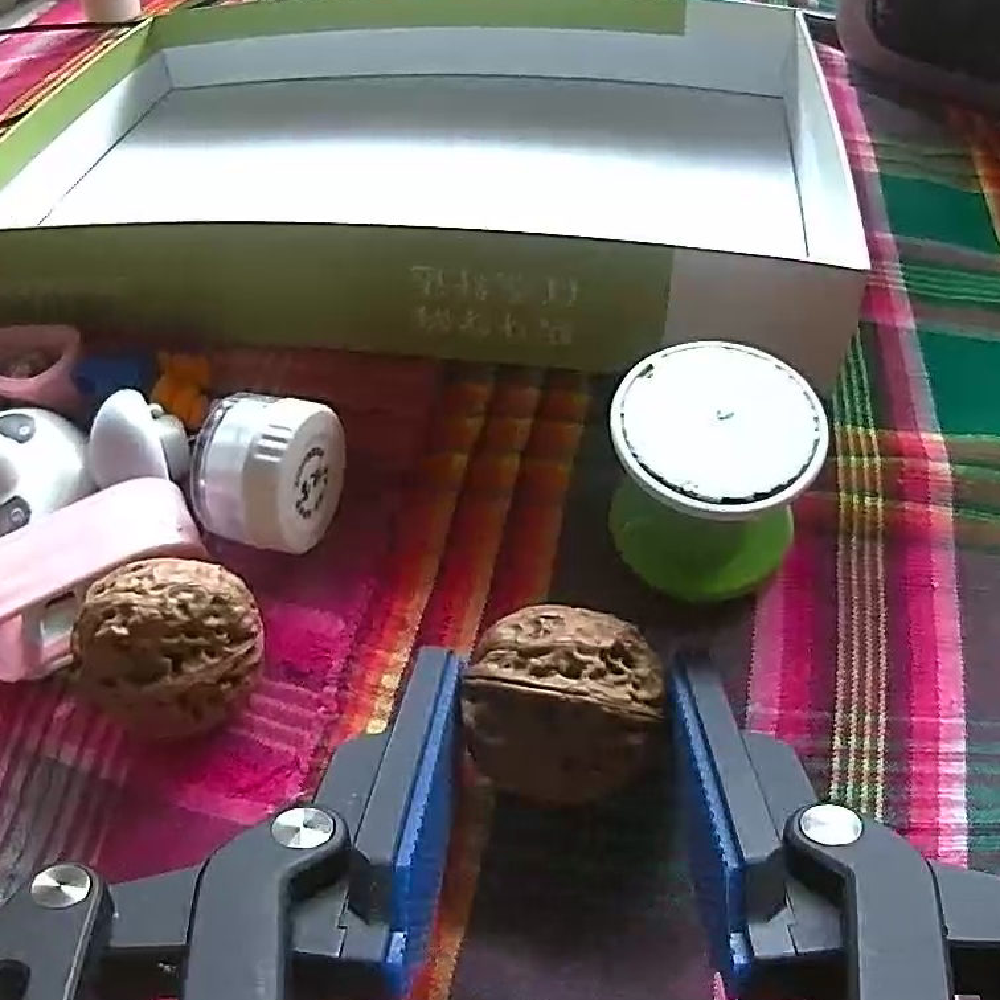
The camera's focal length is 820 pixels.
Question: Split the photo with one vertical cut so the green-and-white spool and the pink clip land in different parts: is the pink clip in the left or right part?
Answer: left

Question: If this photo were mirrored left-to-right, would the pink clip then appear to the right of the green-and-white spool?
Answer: yes

